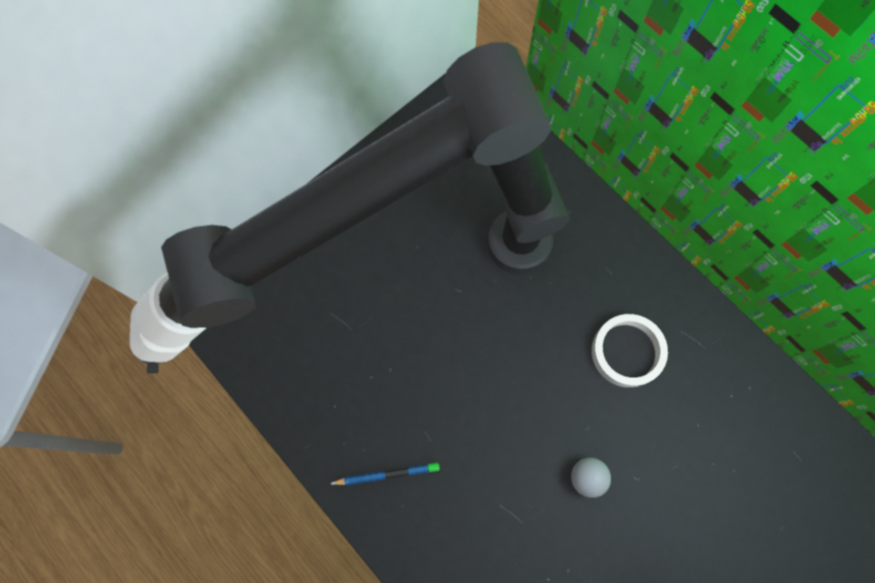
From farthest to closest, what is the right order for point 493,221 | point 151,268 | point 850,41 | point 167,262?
point 493,221, point 151,268, point 850,41, point 167,262

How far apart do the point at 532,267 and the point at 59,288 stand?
2.811ft

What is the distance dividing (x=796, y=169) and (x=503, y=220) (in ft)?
1.30

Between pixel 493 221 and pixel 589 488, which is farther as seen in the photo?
pixel 493 221

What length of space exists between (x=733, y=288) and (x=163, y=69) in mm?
1029

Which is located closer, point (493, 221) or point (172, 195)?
point (172, 195)

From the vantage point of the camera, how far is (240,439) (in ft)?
5.23

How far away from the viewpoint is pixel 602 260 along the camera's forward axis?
0.95 metres

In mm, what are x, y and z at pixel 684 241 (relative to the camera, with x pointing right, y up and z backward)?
(462, 93, -1272)

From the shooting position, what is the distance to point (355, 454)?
880mm

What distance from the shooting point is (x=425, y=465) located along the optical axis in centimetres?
87.0

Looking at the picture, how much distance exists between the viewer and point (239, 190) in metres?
0.87

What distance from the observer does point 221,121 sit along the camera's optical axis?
73.8cm

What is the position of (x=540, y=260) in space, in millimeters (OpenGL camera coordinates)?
(138, 42, -912)

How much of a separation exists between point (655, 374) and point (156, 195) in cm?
64.2

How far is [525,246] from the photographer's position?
34.67 inches

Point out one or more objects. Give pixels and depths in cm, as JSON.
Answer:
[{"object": "ball", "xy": [591, 477], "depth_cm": 82.3}]

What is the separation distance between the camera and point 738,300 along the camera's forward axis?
126.3 cm
